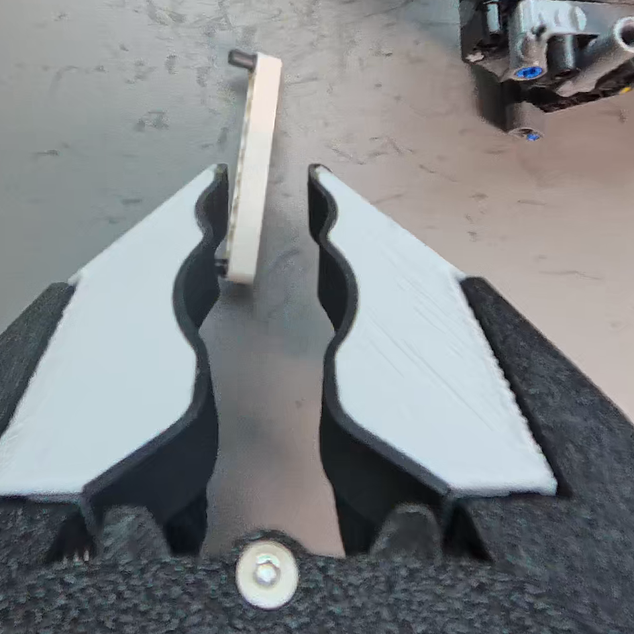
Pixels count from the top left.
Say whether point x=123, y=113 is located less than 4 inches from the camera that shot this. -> No
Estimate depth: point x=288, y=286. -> Approx. 6.5 inches
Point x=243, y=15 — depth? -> Approx. 6.4 inches
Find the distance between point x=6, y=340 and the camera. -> Approx. 3.2 inches
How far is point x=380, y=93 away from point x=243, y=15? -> Approx. 2.1 inches
